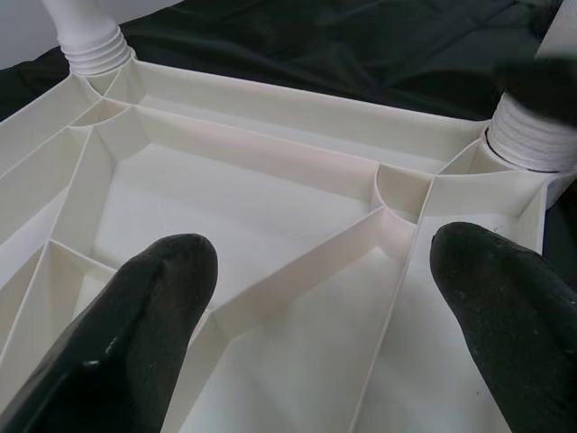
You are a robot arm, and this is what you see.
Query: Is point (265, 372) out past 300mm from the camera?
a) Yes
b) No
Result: b) No
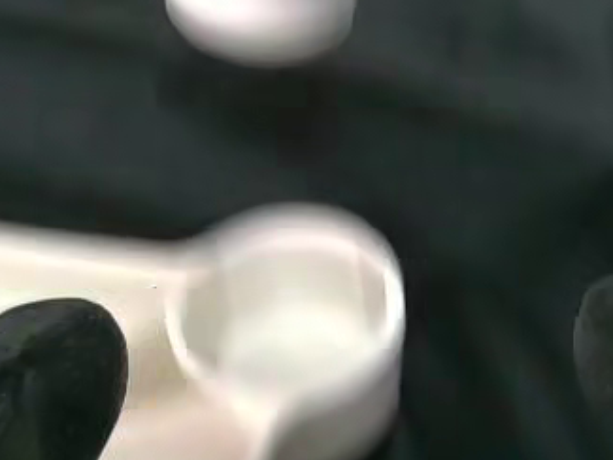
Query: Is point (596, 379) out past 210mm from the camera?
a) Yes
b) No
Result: b) No
